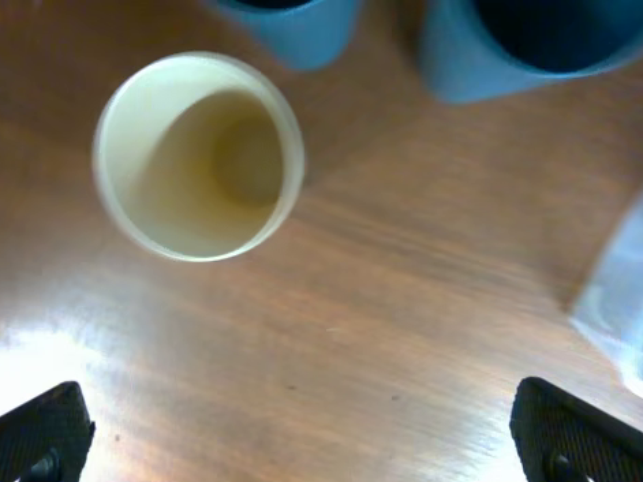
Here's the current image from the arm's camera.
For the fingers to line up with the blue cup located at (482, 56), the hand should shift 0.077 metres right.
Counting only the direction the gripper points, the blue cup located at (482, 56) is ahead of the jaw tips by 0.137 metres.
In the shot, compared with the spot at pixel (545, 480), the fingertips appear higher.
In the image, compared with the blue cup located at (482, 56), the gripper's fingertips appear lower.
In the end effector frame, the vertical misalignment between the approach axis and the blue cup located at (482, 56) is 0.062 metres up.
